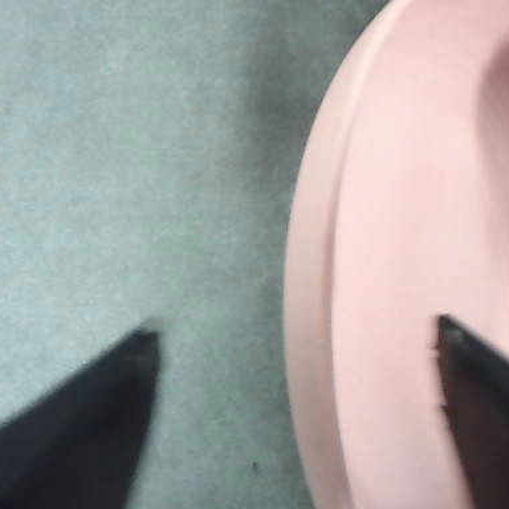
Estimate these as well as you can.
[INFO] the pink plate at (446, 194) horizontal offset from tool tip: 5 centimetres right
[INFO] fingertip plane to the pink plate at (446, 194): 10 centimetres
